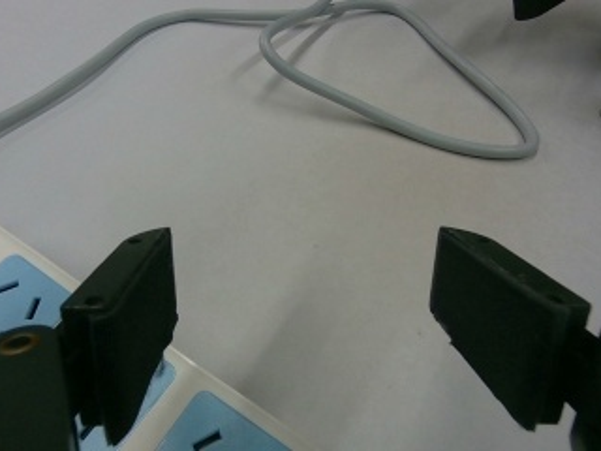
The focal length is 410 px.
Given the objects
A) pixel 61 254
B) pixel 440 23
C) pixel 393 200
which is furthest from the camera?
pixel 440 23

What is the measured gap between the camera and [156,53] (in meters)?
0.281

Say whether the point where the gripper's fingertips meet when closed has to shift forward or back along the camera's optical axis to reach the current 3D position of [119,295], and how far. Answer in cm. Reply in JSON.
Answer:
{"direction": "back", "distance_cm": 4.5}

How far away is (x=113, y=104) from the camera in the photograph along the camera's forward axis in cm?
24.1

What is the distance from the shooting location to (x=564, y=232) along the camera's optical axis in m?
0.211

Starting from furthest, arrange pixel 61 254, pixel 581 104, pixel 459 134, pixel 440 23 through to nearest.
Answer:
pixel 440 23, pixel 581 104, pixel 459 134, pixel 61 254

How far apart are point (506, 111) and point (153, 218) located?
0.747 ft

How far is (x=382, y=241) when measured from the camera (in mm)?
196

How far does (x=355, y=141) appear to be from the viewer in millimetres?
240

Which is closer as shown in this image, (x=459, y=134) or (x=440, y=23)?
(x=459, y=134)

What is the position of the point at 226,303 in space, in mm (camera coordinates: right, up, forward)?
(-31, -32, 167)

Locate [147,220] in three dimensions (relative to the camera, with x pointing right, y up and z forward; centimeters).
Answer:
(-7.3, 0.2, 19.0)

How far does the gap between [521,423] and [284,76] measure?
24.3cm

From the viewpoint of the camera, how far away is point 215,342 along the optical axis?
0.157 meters

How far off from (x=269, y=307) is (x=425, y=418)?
70mm

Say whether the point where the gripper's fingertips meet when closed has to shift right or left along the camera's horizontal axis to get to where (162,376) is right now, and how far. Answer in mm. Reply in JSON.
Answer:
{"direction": "left", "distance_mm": 43}

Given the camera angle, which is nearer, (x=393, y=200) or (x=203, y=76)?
(x=393, y=200)

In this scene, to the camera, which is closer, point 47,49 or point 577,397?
point 577,397

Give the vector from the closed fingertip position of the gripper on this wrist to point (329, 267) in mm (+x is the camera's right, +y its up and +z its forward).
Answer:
(11, -11, 70)

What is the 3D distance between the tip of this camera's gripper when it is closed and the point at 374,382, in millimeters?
70

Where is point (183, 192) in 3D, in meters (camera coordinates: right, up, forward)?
(-0.060, 0.017, 0.203)

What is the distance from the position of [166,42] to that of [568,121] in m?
0.278

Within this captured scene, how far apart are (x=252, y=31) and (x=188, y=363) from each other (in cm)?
27.1

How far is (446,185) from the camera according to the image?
0.224 metres

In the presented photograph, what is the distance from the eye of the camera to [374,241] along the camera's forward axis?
196 mm

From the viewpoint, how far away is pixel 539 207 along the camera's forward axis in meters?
0.220

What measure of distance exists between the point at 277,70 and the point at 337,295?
16.9 cm
